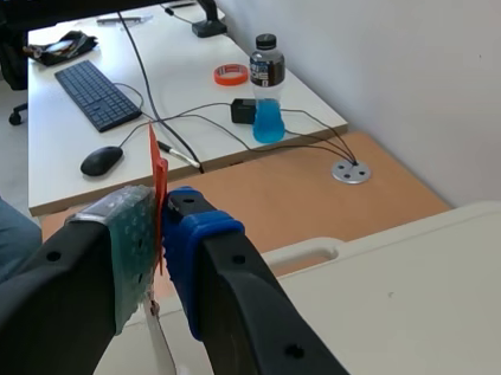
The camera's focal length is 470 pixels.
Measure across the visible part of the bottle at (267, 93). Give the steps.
Real size: about 22.7 cm
Endpoints: (267, 34), (267, 142)
Apparent size = 142 - 34 = 108 px
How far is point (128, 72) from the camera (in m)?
1.33
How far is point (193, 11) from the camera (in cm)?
167.0
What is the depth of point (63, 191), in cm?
93.6
